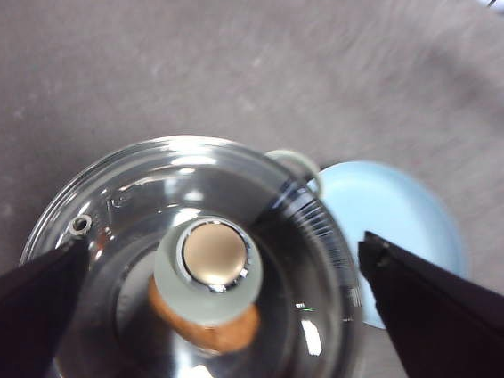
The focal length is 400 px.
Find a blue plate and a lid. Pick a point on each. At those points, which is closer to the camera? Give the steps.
Blue plate: pixel (368, 195), depth ≈ 51.3 cm
Lid: pixel (222, 275), depth ≈ 24.4 cm
Depths: 24.4 < 51.3
Answer: lid
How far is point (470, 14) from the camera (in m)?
0.778
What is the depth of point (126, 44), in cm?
58.8
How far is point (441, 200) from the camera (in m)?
0.536
